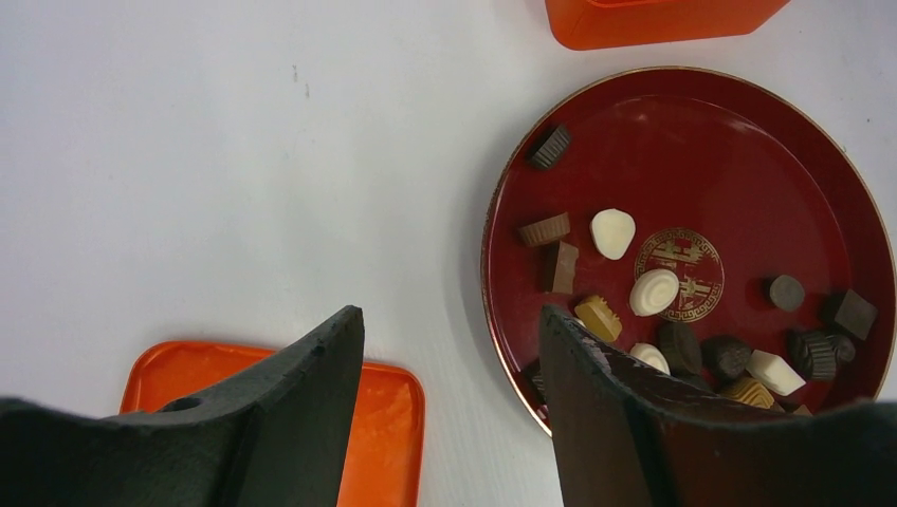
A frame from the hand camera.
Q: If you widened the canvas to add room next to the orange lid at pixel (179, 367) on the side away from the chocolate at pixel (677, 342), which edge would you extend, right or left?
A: Left
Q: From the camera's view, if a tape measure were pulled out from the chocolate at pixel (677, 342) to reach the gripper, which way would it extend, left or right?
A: Left
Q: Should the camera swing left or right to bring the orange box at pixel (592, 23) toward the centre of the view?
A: Right
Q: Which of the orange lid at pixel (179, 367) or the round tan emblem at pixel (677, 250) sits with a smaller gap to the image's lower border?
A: The orange lid
